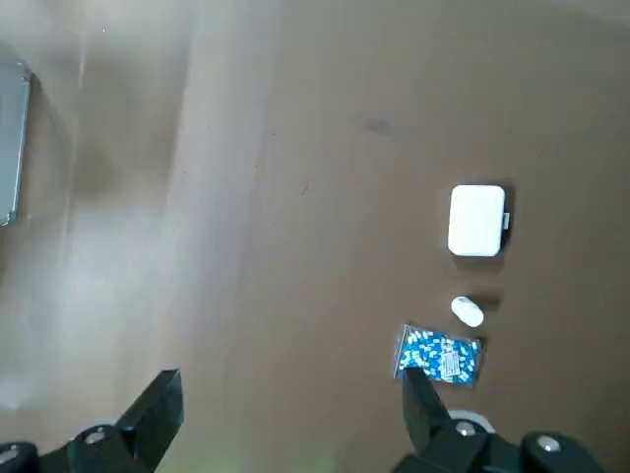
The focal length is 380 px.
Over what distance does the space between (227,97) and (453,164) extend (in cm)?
36.5

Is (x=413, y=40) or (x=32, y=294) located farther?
(x=32, y=294)

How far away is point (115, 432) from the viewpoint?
9.9cm

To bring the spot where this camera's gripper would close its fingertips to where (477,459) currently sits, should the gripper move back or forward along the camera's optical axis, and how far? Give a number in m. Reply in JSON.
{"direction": "back", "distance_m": 0.070}

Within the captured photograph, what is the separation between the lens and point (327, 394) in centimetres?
65.7

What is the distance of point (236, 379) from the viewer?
65.5 centimetres

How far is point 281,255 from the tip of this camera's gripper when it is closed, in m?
0.47

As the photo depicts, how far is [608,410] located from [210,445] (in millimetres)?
699

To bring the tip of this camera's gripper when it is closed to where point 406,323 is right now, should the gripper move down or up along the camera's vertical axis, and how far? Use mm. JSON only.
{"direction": "down", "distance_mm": 88}

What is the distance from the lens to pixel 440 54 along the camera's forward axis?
57.1 cm

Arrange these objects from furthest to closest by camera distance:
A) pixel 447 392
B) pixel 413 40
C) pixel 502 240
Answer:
pixel 447 392
pixel 502 240
pixel 413 40

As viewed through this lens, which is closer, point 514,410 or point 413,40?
point 413,40

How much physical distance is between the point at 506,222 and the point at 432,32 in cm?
31.3

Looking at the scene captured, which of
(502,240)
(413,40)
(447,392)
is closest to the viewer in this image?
(413,40)

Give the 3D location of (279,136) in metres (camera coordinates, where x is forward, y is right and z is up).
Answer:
(0.592, -0.058, 0.158)

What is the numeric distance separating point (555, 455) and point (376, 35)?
1.964 ft

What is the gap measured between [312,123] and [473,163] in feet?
0.85

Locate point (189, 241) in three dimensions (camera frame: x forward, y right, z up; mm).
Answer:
(620, -206, -6)

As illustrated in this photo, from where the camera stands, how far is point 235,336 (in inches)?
25.33

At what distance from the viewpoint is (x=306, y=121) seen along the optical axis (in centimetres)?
58.8

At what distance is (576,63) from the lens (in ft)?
1.87

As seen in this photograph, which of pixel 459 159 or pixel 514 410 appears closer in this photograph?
pixel 459 159

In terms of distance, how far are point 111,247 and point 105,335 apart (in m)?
0.15

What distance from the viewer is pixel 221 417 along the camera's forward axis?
26.23 inches

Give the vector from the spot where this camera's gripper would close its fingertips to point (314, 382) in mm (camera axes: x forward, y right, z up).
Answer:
(498, 5, -194)

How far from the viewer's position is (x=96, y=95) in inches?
23.07

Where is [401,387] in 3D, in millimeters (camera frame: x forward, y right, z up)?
(653, 146, -257)
